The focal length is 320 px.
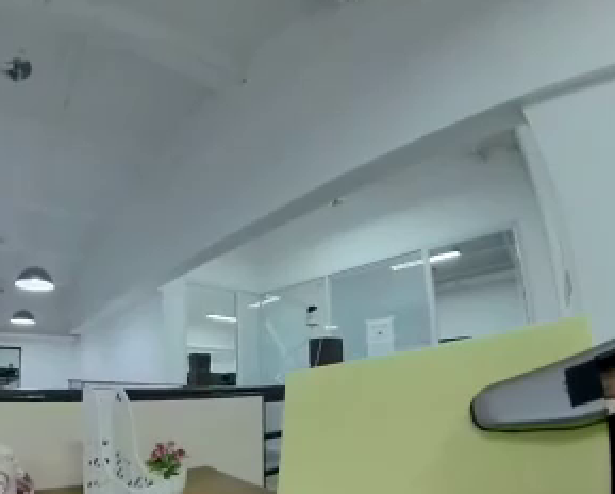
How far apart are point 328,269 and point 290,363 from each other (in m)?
1.382

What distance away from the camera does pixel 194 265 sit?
2.907 metres

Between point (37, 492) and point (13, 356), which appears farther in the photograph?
point (13, 356)

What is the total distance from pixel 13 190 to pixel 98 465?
433.0 centimetres

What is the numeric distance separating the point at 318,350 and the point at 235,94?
2.226m

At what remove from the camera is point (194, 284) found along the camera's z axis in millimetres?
4201

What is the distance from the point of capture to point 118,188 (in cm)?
374.5

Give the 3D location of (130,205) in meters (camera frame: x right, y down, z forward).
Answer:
(-2.213, -0.643, 3.818)

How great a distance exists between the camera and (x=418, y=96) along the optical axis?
171.2 centimetres

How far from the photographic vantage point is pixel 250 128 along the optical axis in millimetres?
2543

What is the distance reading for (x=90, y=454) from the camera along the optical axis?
503 mm

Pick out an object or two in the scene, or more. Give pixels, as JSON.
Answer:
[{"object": "folder", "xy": [441, 437]}, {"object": "file holder", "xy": [120, 473]}]

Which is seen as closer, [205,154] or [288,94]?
[288,94]

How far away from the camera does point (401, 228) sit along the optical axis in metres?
3.698

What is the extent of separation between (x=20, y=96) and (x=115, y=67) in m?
0.955

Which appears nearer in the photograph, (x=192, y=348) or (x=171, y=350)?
(x=171, y=350)

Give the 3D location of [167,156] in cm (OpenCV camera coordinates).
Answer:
(-146.3, -106.4, 337.6)

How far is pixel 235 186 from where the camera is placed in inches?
98.70
